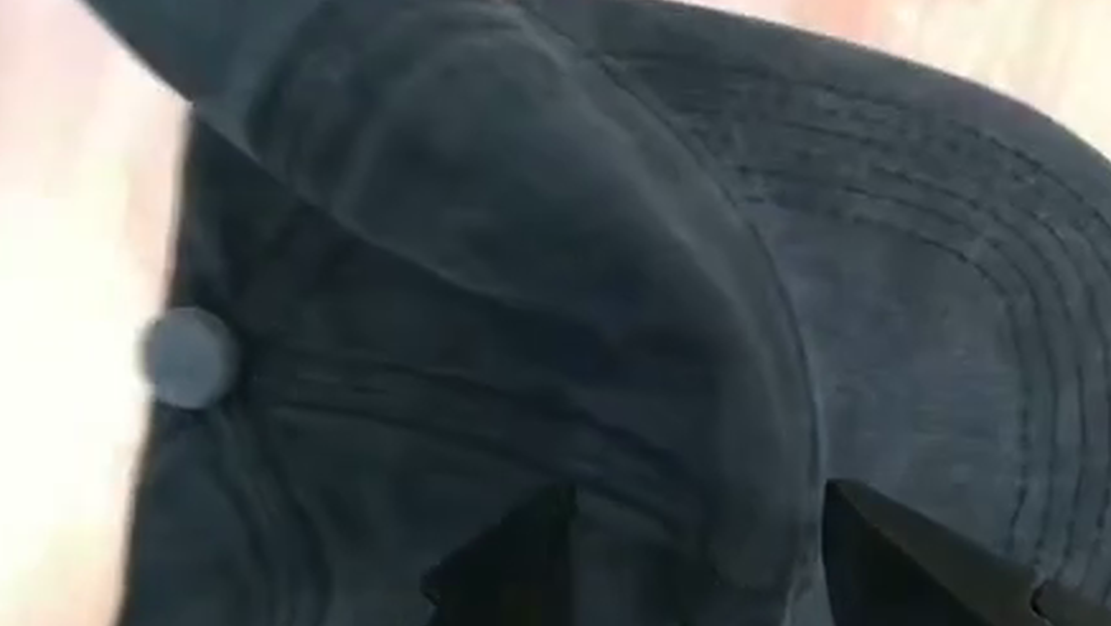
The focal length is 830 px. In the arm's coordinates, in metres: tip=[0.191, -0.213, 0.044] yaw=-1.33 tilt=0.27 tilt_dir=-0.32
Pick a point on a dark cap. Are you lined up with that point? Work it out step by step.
Dark cap: pixel (619, 245)
Where the gripper would land: (659, 464)
Error right in the picture: about -0.007 m
Error up in the picture: about 0.038 m
Picture right, in the arm's axes = (cos(yaw), sin(yaw)) = (cos(-1.33), sin(-1.33)) = (0.238, -0.971)
Picture up, in the arm's axes = (-sin(yaw), cos(yaw)) = (0.971, 0.238)
Move = error right * picture right + error up * picture up = -0.007 * (0.238, -0.971) + 0.038 * (0.971, 0.238) = (0.035, 0.016) m
Goal = tip + move = (0.191, -0.213) + (0.035, 0.016) = (0.226, -0.197) m
Length of the move = sqrt(0.035^2 + 0.016^2) = 0.038 m
Lined up (within 0.02 m)? 0.038 >= 0.02, so no
